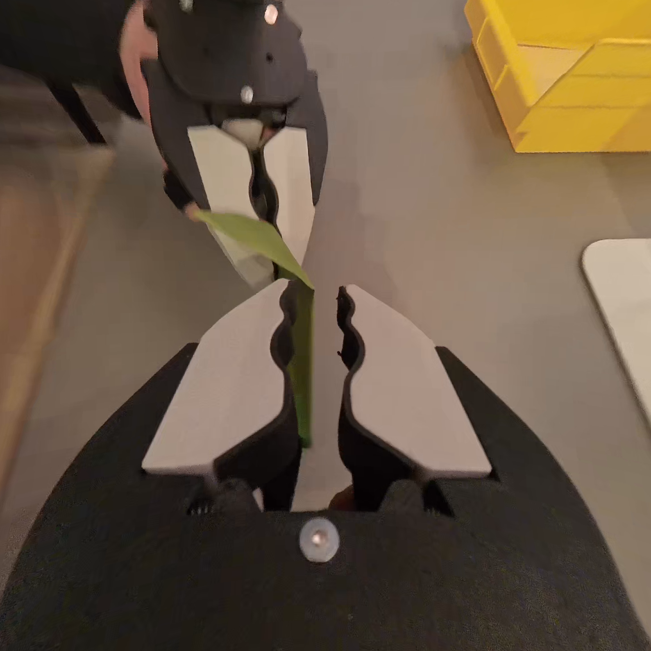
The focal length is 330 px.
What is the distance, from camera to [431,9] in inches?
16.33

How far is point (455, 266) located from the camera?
269 millimetres

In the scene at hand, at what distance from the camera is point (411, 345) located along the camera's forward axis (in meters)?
0.094

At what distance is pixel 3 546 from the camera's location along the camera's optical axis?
187mm

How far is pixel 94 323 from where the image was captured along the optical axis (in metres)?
0.238

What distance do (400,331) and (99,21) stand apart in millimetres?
266

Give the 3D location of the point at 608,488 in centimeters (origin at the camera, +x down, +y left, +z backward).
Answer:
(10.1, -17.5, -21.2)

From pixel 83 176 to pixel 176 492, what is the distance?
0.343 metres

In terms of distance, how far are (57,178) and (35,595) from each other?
1.166ft

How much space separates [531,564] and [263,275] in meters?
0.156

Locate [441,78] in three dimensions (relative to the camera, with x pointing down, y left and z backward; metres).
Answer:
(-0.275, -0.129, -0.359)

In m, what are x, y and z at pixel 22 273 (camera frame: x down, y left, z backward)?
(-0.041, 0.236, -0.251)

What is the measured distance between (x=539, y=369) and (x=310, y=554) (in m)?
0.243

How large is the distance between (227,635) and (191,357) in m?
0.059

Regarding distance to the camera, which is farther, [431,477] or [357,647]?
[431,477]

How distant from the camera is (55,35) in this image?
7.77 inches

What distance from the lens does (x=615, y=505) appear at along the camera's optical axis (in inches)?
8.23

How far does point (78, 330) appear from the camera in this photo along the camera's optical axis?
0.772 feet

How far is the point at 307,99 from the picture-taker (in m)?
0.177
